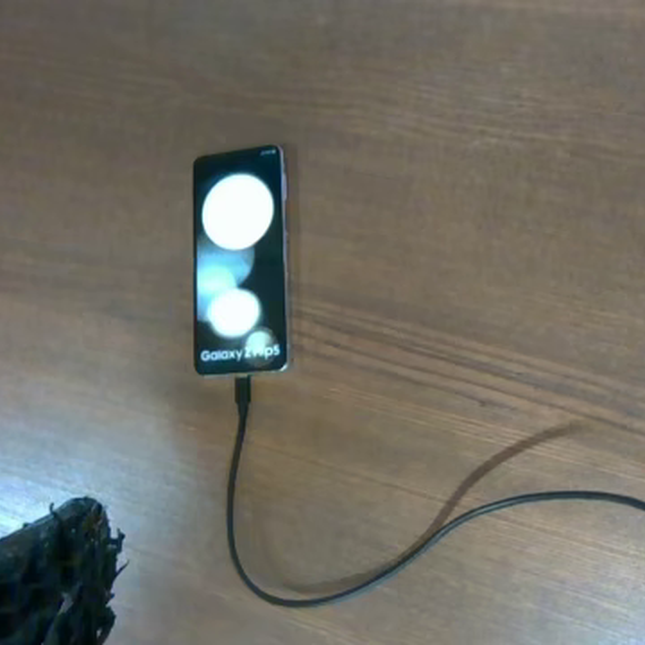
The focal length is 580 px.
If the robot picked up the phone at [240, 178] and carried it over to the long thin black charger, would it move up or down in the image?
Down.
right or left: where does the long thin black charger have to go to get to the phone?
Left.
